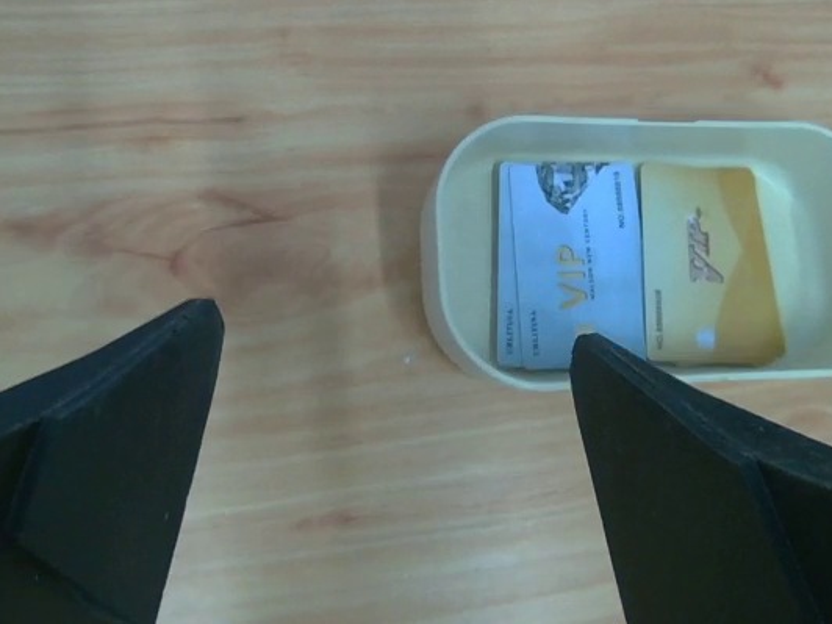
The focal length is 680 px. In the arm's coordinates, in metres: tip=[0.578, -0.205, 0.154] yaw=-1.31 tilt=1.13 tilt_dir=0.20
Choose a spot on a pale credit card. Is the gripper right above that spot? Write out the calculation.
Pale credit card: pixel (576, 225)
Where the gripper would land: (343, 377)
Gap right in the picture: about 0.095 m
Gap up in the picture: about 0.065 m
Picture right, in the arm's axes = (cos(yaw), sin(yaw)) = (cos(-1.31), sin(-1.31)) = (0.258, -0.966)
Picture up, in the arm's axes = (-sin(yaw), cos(yaw)) = (0.966, 0.258)
Move = gap right * picture right + gap up * picture up = 0.095 * (0.258, -0.966) + 0.065 * (0.966, 0.258) = (0.087, -0.075) m
Target = tip + move = (0.578, -0.205) + (0.087, -0.075) = (0.665, -0.280) m
Length of the move = sqrt(0.087^2 + (-0.075)^2) = 0.115 m
Lined up (within 0.02 m)? 0.115 >= 0.02, so no
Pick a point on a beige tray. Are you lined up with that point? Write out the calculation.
Beige tray: pixel (829, 224)
Where the gripper would land: (343, 377)
Gap right in the picture: about 0.208 m
Gap up in the picture: about 0.070 m
Picture right, in the arm's axes = (cos(yaw), sin(yaw)) = (cos(-1.31), sin(-1.31)) = (0.258, -0.966)
Picture up, in the arm's axes = (-sin(yaw), cos(yaw)) = (0.966, 0.258)
Move = gap right * picture right + gap up * picture up = 0.208 * (0.258, -0.966) + 0.070 * (0.966, 0.258) = (0.121, -0.183) m
Target = tip + move = (0.578, -0.205) + (0.121, -0.183) = (0.699, -0.388) m
Length of the move = sqrt(0.121^2 + (-0.183)^2) = 0.219 m
Lined up (within 0.02 m)? 0.219 >= 0.02, so no
